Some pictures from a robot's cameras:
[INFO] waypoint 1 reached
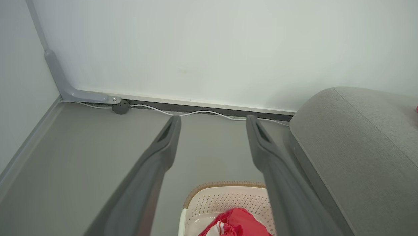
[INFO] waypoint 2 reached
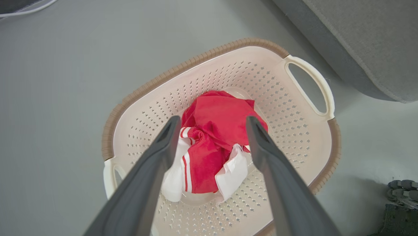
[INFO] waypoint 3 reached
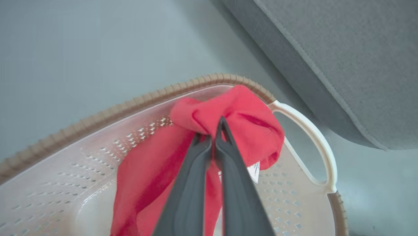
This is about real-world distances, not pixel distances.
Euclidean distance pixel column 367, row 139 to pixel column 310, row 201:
226 mm.
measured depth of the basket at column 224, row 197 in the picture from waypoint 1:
425 mm.
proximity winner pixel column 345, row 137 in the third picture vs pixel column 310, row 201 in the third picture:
Pixel column 310, row 201 in the third picture.
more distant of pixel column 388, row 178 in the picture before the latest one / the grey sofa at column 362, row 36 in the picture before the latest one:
Pixel column 388, row 178 in the picture before the latest one.
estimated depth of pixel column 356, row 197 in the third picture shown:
398 mm.
